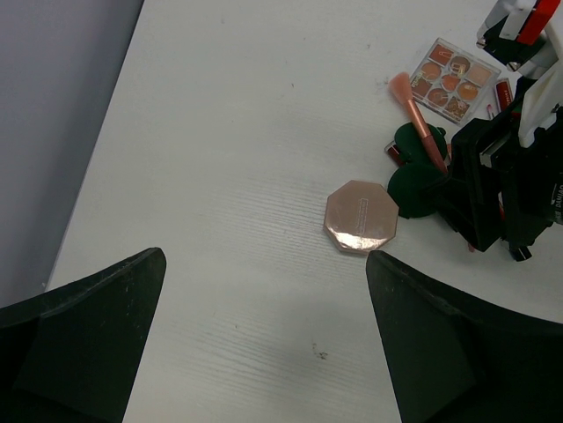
the pink-bristled brush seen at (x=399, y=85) from gripper fingertips = 0.269 m
